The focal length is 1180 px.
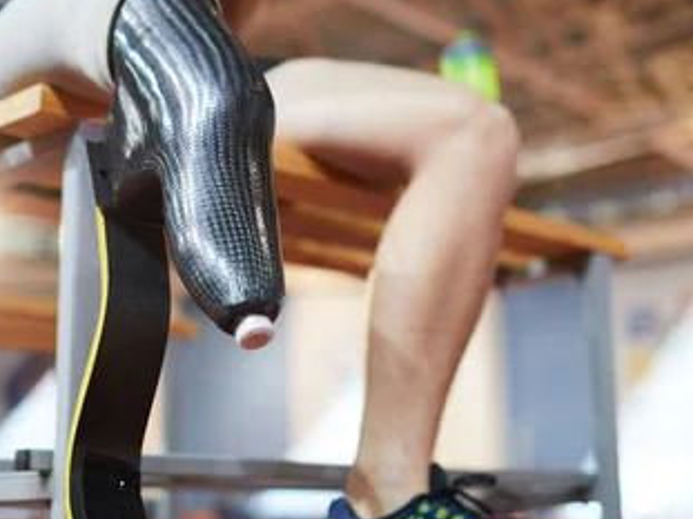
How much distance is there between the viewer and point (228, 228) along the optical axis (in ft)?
2.36

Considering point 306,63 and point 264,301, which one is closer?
point 264,301

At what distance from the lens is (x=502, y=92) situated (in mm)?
7989

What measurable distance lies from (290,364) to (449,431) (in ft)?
4.68

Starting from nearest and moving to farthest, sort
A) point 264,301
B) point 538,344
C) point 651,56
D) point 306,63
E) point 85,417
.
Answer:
point 264,301 → point 85,417 → point 306,63 → point 651,56 → point 538,344

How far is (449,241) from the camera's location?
1049mm

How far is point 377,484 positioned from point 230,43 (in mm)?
367

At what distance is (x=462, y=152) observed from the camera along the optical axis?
110 centimetres

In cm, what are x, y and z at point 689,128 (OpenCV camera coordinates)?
(208, -80, 719)

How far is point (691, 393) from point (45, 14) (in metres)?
7.95

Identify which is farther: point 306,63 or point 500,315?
point 500,315

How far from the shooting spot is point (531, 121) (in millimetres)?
8702

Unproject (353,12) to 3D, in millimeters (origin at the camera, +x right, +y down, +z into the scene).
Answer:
(38, -1421, 6746)

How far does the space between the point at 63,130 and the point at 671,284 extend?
8.24 meters

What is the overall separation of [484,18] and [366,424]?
544cm

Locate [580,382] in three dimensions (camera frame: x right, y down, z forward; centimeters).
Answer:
(175, 92, 896)

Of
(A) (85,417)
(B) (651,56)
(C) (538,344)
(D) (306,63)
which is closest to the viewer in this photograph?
(A) (85,417)

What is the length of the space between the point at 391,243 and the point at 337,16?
5888 millimetres

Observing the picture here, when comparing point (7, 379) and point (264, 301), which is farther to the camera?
point (7, 379)

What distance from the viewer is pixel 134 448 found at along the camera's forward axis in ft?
2.86

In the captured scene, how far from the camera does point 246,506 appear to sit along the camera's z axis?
32.4 feet

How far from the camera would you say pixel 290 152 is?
3.88 ft

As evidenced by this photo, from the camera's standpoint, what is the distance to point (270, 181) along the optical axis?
771 mm
